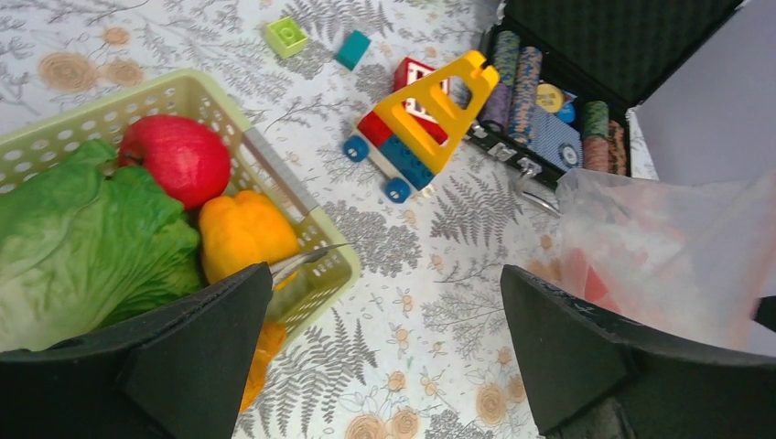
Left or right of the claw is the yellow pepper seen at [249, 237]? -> Left.
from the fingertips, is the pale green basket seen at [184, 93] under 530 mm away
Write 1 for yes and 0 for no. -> 1
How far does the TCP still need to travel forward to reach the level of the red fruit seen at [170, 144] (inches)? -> Approx. 5.5 in.
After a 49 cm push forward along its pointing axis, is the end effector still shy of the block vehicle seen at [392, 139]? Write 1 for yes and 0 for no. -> 0
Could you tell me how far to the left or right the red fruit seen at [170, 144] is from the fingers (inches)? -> 6.0 in left.
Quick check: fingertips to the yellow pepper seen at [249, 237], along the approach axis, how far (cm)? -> Approx. 9.5 cm.
